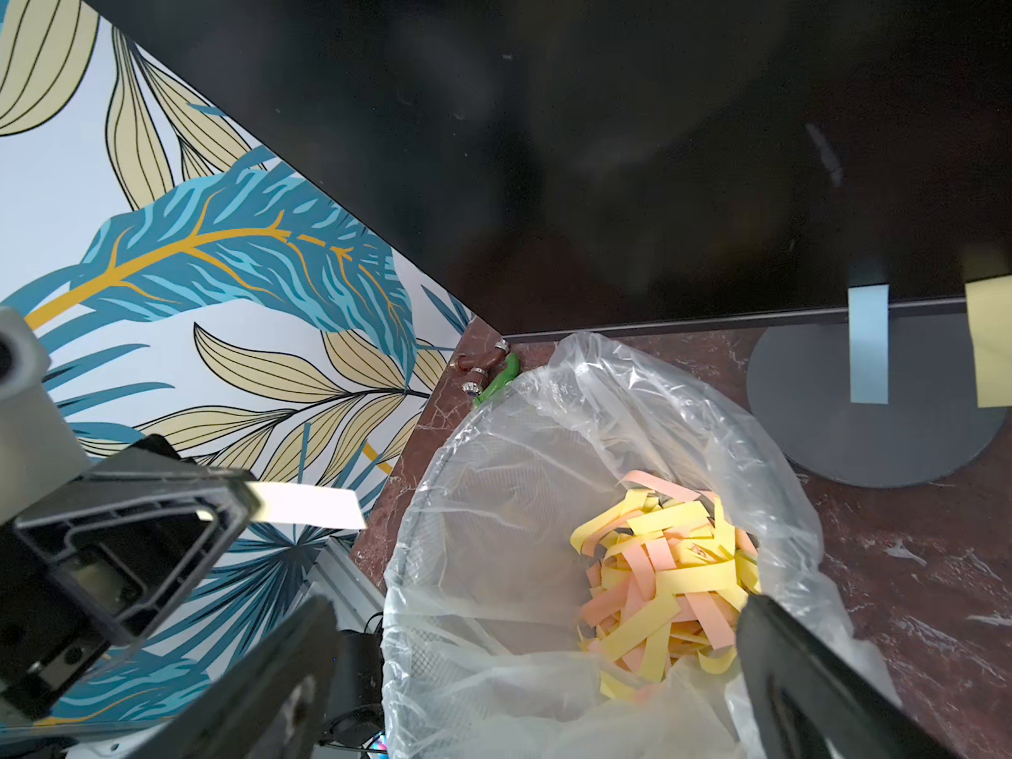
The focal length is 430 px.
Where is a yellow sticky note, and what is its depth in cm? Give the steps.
Location: (990, 293)
Edge pixels: (990, 279), (999, 406)
Span in pixels = sqrt((999 - 990)^2 + (406 - 279)^2) = 127 px
Real span ≈ 6.9 cm
Depth = focal length * real span / span in pixels = 430 * 6.9 / 127 = 23.4 cm
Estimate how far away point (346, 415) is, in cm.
72.6
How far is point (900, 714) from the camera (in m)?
0.06
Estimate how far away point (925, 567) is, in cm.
33.9
